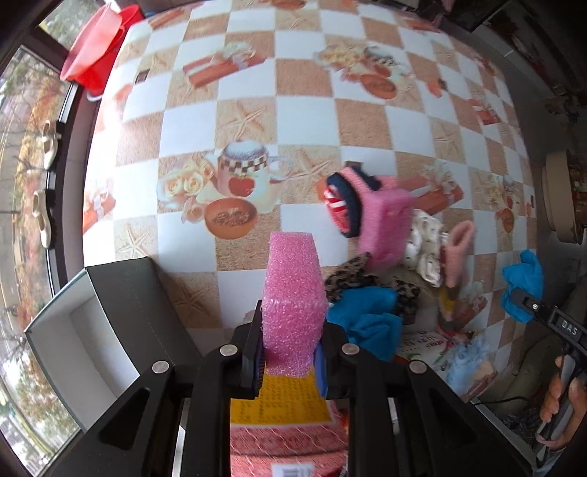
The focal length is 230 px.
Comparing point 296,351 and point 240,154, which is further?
point 240,154

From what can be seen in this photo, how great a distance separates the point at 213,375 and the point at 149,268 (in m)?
0.162

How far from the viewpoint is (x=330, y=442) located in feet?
0.313

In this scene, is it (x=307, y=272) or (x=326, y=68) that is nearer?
(x=307, y=272)

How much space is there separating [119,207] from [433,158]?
1.140 ft

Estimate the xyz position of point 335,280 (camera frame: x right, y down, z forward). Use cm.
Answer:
(4.2, 2.7, 19.6)

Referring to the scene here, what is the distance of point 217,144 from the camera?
0.188 m

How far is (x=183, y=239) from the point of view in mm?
192

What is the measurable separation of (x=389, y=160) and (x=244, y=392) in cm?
22.6

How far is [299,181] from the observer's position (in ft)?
0.640

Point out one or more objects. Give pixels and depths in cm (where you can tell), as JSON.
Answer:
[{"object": "red basin", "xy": [95, 51]}, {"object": "open dark box", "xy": [120, 323], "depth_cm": 11.5}, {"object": "striped sock", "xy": [341, 206], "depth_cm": 19.0}, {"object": "leopard-print fabric", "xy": [352, 275], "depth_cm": 19.4}, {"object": "pink foam block", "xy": [294, 294], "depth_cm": 7.8}, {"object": "blue cloth", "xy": [370, 316], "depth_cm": 17.8}]

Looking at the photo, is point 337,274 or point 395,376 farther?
point 337,274

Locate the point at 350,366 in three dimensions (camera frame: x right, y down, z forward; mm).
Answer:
(22, 41, 71)

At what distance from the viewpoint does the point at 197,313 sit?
196 millimetres

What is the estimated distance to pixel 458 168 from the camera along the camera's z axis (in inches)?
8.02

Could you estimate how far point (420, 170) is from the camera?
0.659ft

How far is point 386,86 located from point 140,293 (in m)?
0.328

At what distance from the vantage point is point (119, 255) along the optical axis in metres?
0.188
